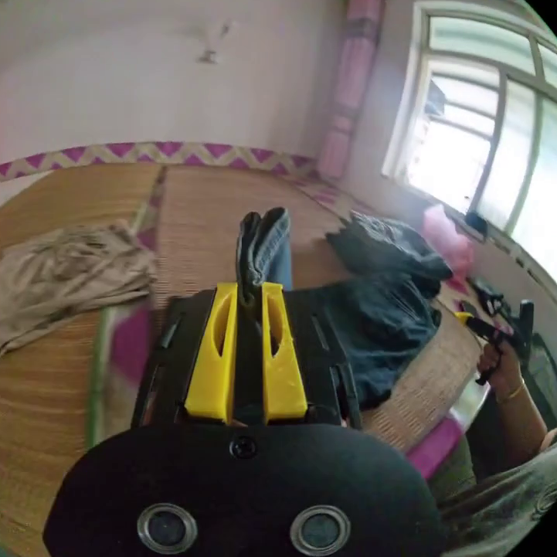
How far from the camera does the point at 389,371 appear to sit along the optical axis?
1.341ft

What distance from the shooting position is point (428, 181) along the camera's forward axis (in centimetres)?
141.4

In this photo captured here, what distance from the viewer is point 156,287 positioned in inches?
17.20

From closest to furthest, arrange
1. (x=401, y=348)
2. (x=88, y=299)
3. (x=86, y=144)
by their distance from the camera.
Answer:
(x=88, y=299) → (x=401, y=348) → (x=86, y=144)

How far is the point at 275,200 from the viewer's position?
3.875 ft

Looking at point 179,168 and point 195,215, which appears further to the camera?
point 179,168

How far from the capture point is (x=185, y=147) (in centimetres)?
154.2

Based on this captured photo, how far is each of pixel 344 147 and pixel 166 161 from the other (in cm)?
157.2

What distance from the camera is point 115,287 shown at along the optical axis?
1.212ft

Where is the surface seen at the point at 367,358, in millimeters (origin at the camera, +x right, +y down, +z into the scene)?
(191, 167, 427)

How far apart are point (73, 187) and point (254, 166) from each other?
151.8 centimetres

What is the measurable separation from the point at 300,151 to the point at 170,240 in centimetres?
185.0

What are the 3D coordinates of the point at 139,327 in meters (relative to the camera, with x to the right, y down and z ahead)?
(-0.271, 0.098, 0.365)

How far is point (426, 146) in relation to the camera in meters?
1.341

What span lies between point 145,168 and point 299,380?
1760 mm

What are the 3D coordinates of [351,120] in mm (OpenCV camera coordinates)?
(686, -1395, 1613)

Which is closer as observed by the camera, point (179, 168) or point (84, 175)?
point (84, 175)

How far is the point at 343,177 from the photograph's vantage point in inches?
74.37

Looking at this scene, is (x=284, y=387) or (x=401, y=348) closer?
(x=284, y=387)

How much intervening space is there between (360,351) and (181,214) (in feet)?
2.534

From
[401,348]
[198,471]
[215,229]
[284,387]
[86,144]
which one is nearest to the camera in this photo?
[198,471]

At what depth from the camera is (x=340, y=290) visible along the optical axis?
0.608 meters

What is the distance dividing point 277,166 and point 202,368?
86.90 inches
